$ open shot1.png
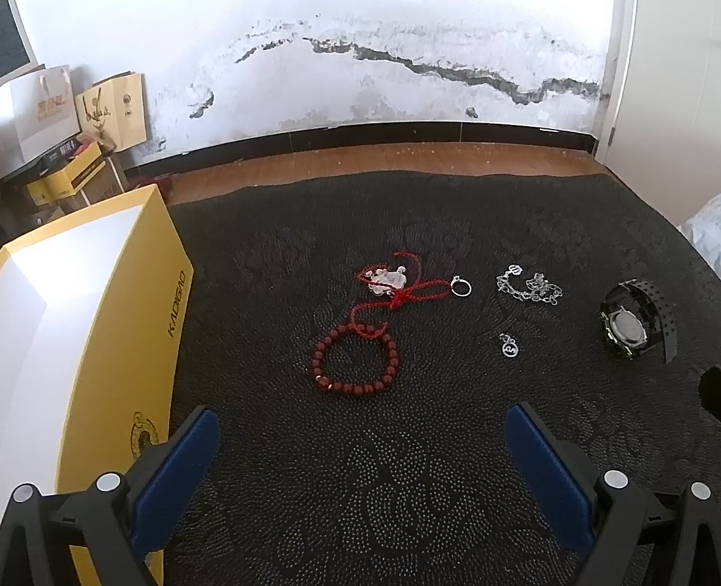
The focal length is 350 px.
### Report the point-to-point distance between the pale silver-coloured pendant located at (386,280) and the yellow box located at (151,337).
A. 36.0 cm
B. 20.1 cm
B

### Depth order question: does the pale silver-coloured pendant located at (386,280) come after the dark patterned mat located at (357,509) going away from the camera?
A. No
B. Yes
B

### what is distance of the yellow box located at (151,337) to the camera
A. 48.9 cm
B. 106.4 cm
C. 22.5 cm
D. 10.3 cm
C

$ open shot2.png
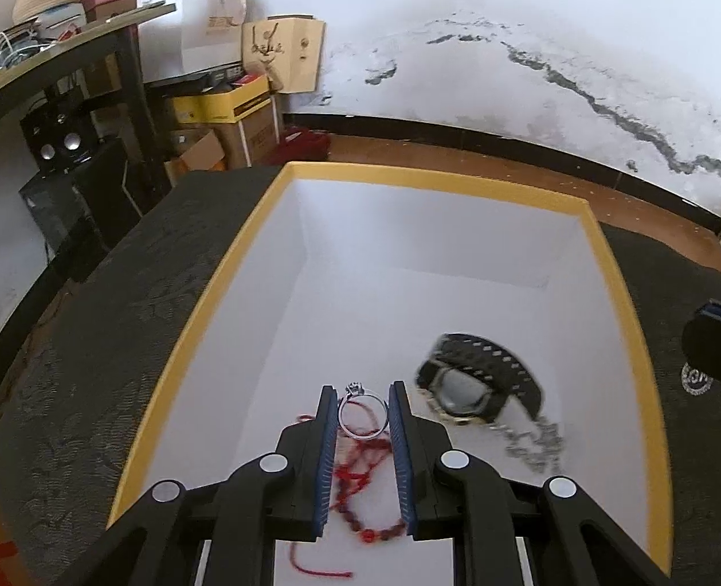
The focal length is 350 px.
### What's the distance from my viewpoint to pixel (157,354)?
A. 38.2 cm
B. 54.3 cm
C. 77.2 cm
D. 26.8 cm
D

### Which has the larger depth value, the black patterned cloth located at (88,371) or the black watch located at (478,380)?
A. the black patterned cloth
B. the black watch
A

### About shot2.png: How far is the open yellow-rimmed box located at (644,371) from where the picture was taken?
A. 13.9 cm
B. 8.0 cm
A

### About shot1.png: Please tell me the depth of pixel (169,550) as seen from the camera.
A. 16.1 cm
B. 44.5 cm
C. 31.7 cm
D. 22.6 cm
A

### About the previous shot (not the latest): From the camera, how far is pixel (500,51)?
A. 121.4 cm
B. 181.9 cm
A

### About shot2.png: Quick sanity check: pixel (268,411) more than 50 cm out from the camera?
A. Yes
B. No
B

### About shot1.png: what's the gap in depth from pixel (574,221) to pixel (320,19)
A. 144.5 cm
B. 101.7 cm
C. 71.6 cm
C

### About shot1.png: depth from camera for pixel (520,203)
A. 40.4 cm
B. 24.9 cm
A

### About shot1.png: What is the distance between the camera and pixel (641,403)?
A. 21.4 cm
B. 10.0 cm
A

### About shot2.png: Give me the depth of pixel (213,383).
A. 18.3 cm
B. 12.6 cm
A

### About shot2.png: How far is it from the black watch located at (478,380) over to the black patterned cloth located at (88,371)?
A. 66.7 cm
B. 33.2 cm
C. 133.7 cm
B

